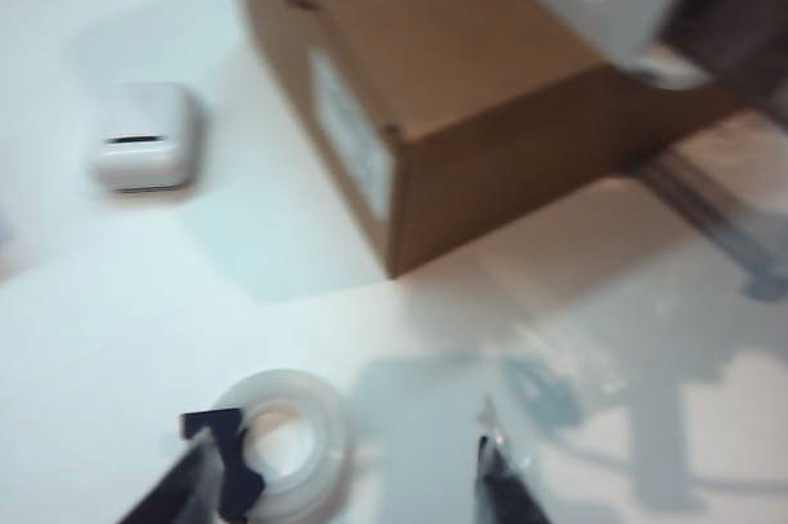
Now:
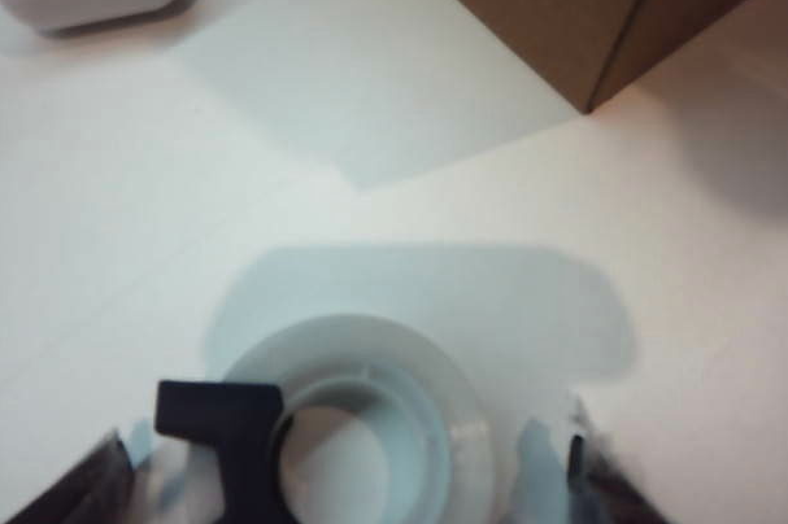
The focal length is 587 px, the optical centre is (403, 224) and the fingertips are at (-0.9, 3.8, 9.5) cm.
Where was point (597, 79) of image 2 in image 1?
[392, 262]
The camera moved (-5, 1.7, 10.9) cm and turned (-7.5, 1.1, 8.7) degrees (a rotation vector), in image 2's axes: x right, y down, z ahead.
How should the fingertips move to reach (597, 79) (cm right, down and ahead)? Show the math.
Same point in image 1: (392, 262)
Lens distortion: small
Without the rotation = (392, 262) rotated by (7.5, -1.1, -8.7) degrees = (381, 187)
Disparity in x = 381 - 597 = -216 px
Pixels from centre = 381 - 403 = -22 px
Depth = (focal length · move right - pixels from centre · move ahead) / disparity = (587 · (-5) - (-22) · 10.9) / (-216) = (-2935 - (-239.8)) / (-216) = -2695.2 / (-216) = 12.5 cm
Right of the camera = (x - centre x) · depth / focal length = (597 - 403) · 12.5 / 587 = 4.1 cm
Down from the camera = (y - centre y) · depth / focal length = (79 - 224) · 12.5 / 587 = -3.1 cm
From the fingertips = (right, down, depth) - fingertips = (4.1, -3.1, 12.5) - (-0.9, 3.8, 9.5) = (5.0, -6.9, 3.0) cm
Is that point where the fingertips would close? no
